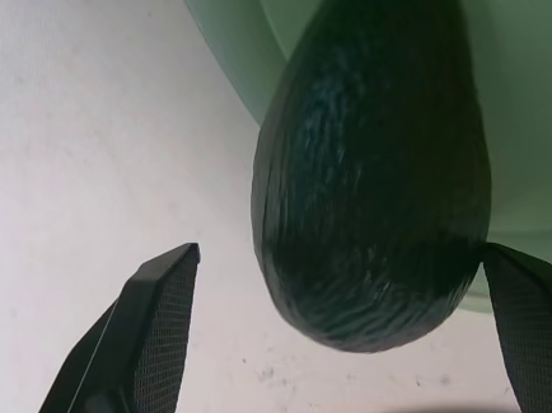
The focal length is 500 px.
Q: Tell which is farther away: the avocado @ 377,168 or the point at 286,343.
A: point at 286,343
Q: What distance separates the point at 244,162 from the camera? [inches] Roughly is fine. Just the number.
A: 6
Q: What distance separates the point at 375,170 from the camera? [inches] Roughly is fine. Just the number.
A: 4
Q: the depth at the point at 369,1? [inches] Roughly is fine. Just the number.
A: 4
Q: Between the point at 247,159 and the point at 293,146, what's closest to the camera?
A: point at 293,146
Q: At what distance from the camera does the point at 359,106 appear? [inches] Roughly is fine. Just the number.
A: 4
